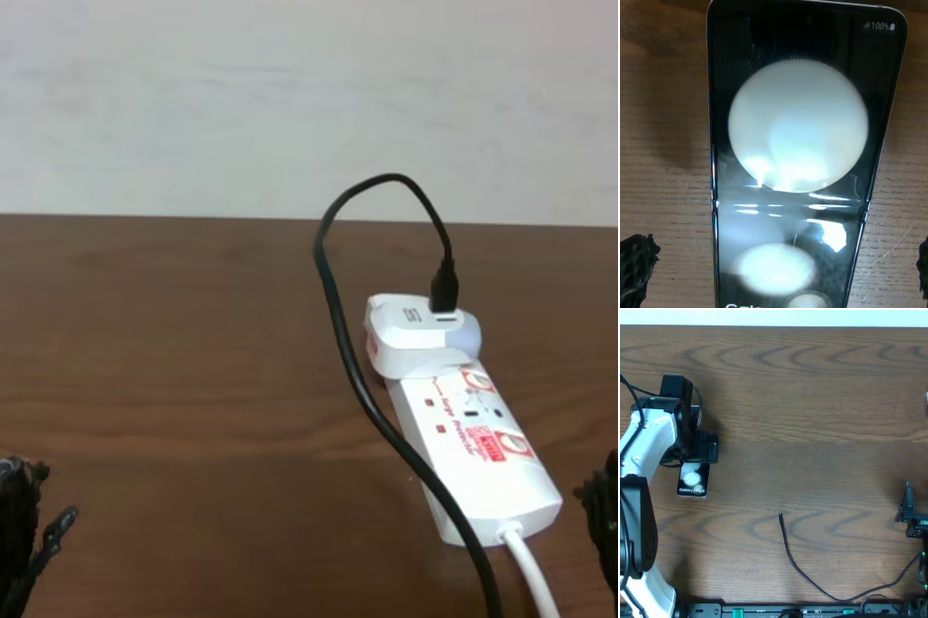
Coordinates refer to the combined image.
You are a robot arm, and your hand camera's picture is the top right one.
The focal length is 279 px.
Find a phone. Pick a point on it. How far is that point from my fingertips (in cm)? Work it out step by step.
Where the fingertips would meet: at (786, 252), depth ≈ 9.5 cm
Phone: at (800, 145), depth ≈ 11.3 cm
Forward = object depth - fingertip depth = 11.3 - 9.5 = 1.8 cm
Right of the fingertips ≈ 0.6 cm
Down from the fingertips ≈ -3.7 cm
Straight-line distance = √(forward² + right² + down²) = √(1.8² + 0.6² + (-3.7)²) = 4.2 cm
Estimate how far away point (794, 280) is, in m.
0.140
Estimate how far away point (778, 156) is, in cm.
11.5
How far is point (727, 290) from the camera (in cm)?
14.3
